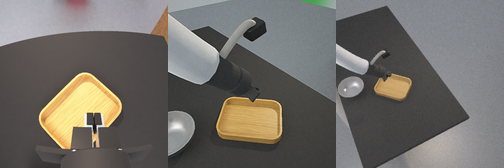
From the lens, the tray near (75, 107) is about 28.4 cm away.
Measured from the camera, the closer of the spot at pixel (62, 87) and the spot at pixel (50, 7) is the spot at pixel (62, 87).
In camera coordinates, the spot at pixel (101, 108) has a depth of 28.0 cm.
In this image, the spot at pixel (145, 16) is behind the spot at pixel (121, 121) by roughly 131.8 cm.
